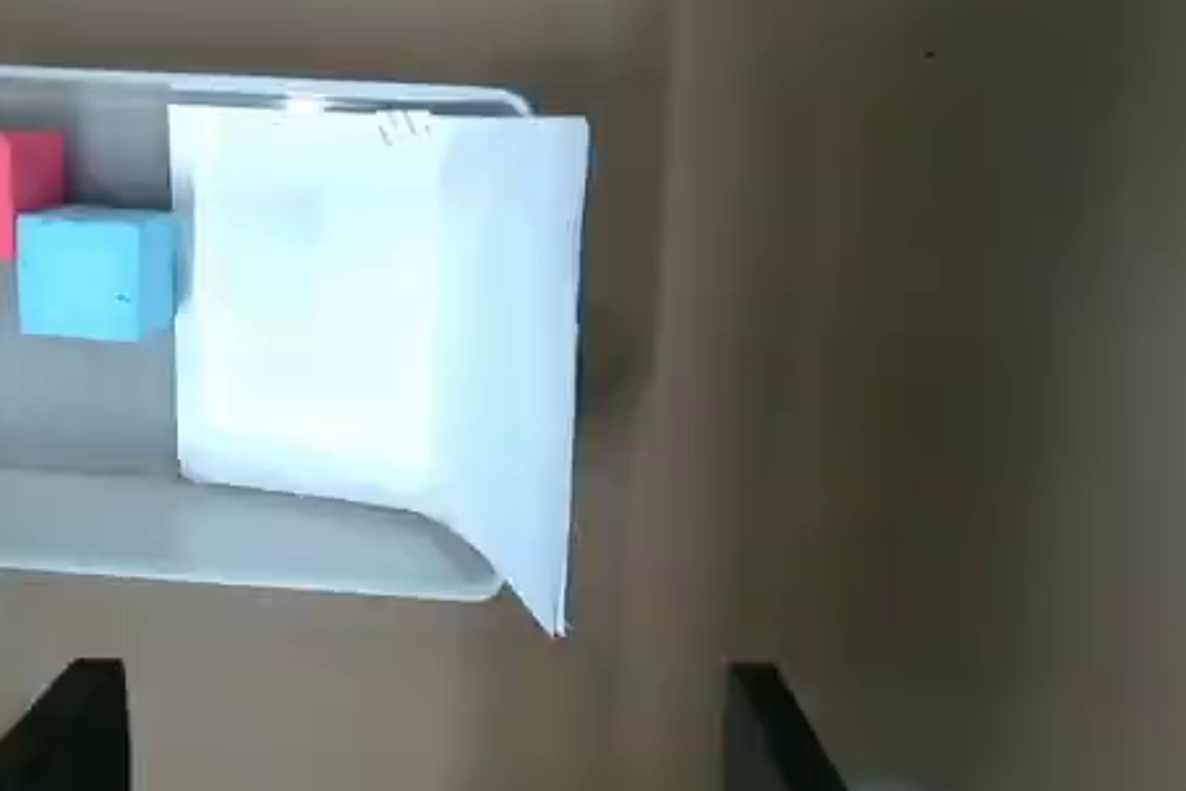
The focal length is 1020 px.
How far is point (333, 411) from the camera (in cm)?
57.3
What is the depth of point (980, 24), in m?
0.51
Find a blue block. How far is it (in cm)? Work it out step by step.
Position in the image: (95, 267)
Edges: (19, 274), (176, 274)
Span in the image = 176 − 19 = 157 px
Actual span ≈ 7.5 cm
Depth = focal length × actual span ÷ span in the image = 1020 × 7.5 ÷ 157 = 48.7 cm
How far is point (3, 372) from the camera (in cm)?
57.5
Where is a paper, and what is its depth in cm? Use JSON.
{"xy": [380, 327], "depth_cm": 56.1}
